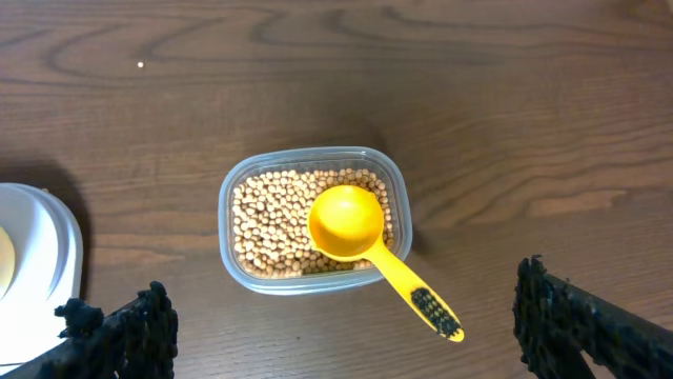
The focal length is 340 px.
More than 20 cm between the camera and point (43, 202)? yep
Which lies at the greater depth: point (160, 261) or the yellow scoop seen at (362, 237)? It would be point (160, 261).
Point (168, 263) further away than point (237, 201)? yep
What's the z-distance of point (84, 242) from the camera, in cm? I'd estimate 34.0 cm.
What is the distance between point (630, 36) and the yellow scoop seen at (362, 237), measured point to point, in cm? Close to 47.3 cm.
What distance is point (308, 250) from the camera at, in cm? Close to 31.1 cm.
